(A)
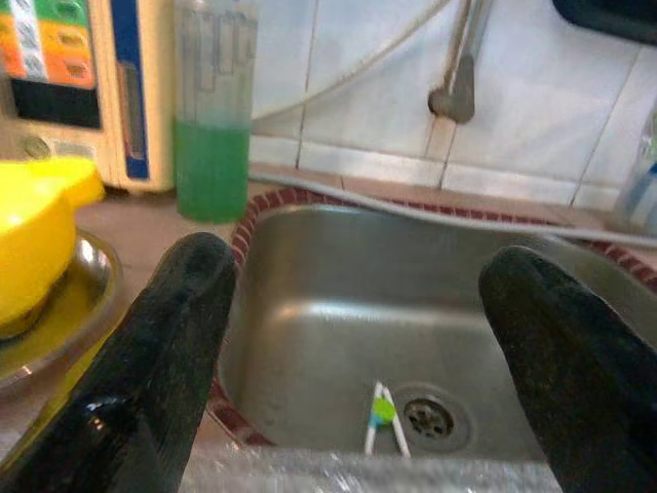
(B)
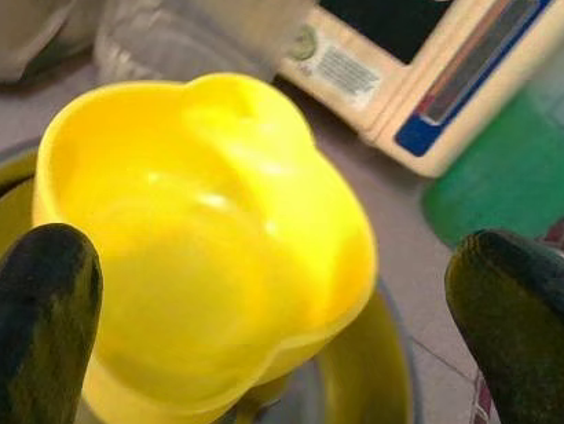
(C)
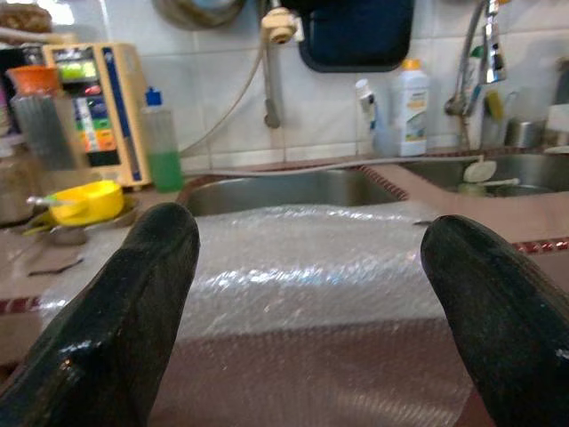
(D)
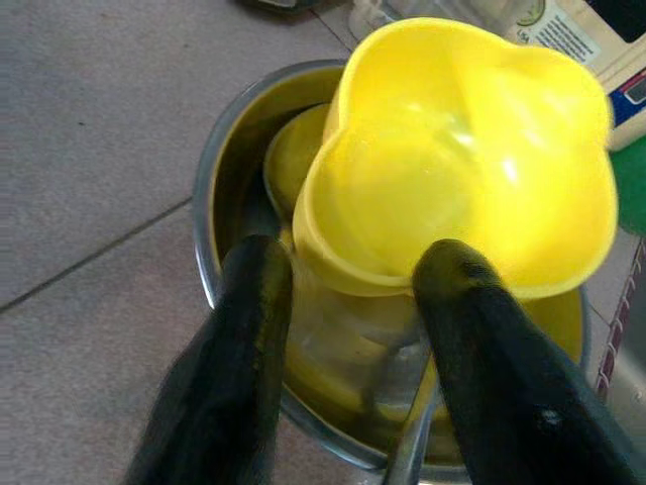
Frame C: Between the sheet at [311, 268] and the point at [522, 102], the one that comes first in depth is the sheet at [311, 268].
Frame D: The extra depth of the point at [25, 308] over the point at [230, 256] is 2.6 centimetres.
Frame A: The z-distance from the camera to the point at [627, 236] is 46.0 centimetres.
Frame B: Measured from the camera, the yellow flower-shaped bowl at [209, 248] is 20.1 centimetres away.
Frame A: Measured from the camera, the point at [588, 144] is 52.8 centimetres away.
